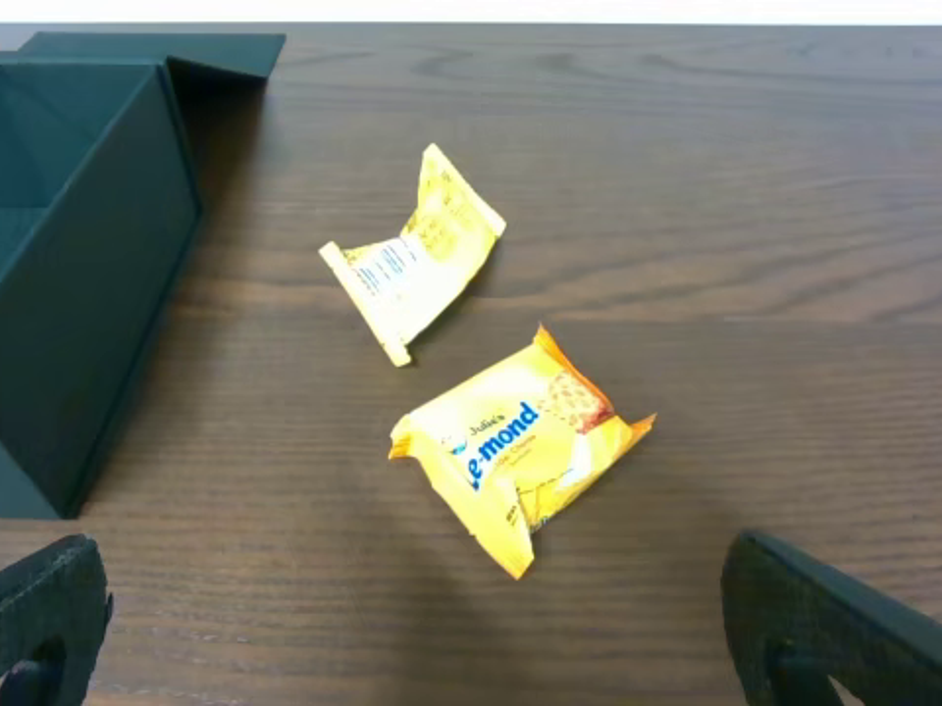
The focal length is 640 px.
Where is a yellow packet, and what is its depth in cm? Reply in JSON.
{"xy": [521, 434], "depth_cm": 20.6}
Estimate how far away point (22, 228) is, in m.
0.323
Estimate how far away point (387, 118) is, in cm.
40.3
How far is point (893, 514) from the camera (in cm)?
21.4
